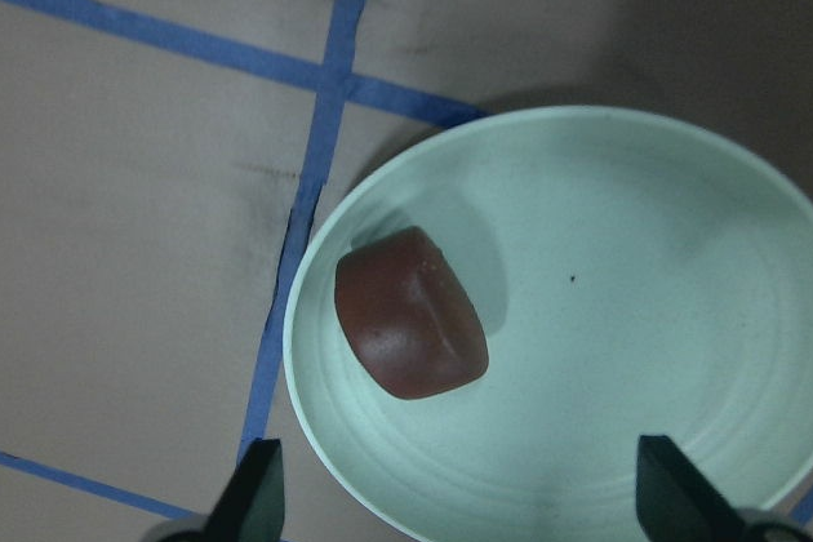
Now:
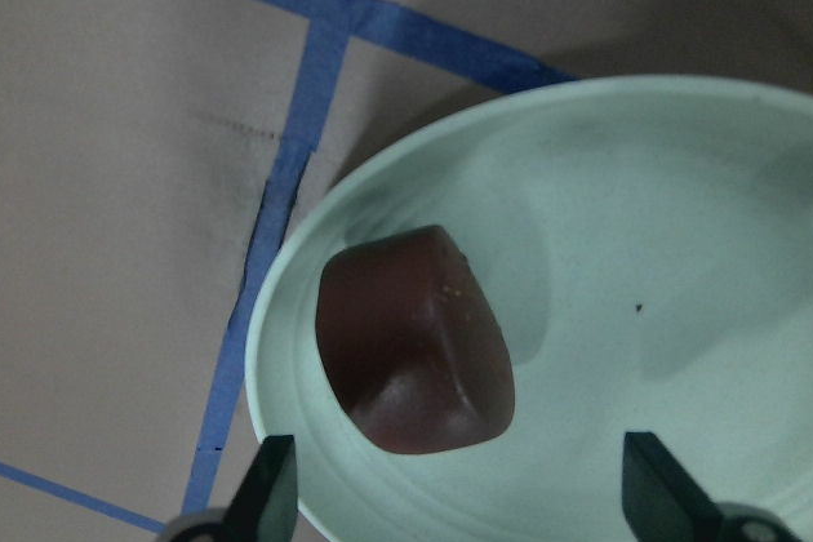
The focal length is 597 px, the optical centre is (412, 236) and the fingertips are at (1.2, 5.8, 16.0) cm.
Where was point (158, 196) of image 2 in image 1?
[210, 229]
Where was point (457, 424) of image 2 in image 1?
[444, 369]
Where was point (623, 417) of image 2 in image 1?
[577, 370]
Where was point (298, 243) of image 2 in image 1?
[319, 244]
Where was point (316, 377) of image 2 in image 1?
[336, 358]
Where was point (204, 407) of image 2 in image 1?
[247, 401]
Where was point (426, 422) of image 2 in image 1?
[422, 368]
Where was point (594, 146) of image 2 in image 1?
[521, 161]
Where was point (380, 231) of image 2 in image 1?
[376, 236]
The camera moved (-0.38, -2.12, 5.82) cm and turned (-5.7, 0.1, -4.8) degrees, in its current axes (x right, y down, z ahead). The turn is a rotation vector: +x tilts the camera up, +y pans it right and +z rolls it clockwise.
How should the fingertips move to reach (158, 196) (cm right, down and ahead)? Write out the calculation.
In image 1: (210, 229)
Lens distortion: small
Without the rotation = (210, 229) rotated by (5.7, -0.1, 4.8) degrees = (211, 152)
Shift in x = 211 - 158 = 53 px
Pixels from centre = 211 - 412 = -201 px
Depth = (focal length * move right - pixels from centre * move ahead) / shift = (597 * (-0.38) - (-201) * 5.82) / 53 = (-226.86 - (-1169.82)) / 53 = 942.96 / 53 = 17.8 cm
Right of the camera = (x - centre x) * depth / focal length = (158 - 412) * 17.8 / 597 = -7.6 cm
Down from the camera = (y - centre y) * depth / focal length = (196 - 236) * 17.8 / 597 = -1.2 cm
Offset = (right, down, depth) - fingertips = (-7.6, -1.2, 17.8) - (1.2, 5.8, 16.0) = (-8.8, -7.0, 1.8) cm
Would the fingertips close on that exact spot? no
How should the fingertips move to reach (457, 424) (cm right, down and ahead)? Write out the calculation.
In image 1: (444, 369)
Lens distortion: small
Without the rotation = (444, 369) rotated by (5.7, -0.1, 4.8) degrees = (434, 310)
Shift in y = 310 - 424 = -114 px
Pixels from centre = 310 - 236 = 74 px
Depth = (focal length * move down - pixels from centre * move ahead) / shift = (597 * (-2.12) - 74 * 5.82) / (-114) = (-1265.64 - 430.68) / (-114) = -1696.32 / (-114) = 14.9 cm
Right of the camera = (x - centre x) * depth / focal length = (457 - 412) * 14.9 / 597 = 1.1 cm
Down from the camera = (y - centre y) * depth / focal length = (424 - 236) * 14.9 / 597 = 4.7 cm
Offset = (right, down, depth) - fingertips = (1.1, 4.7, 14.9) - (1.2, 5.8, 16.0) = (-0.1, -1.1, -1.1) cm
Would the fingertips close on that exact spot? maybe
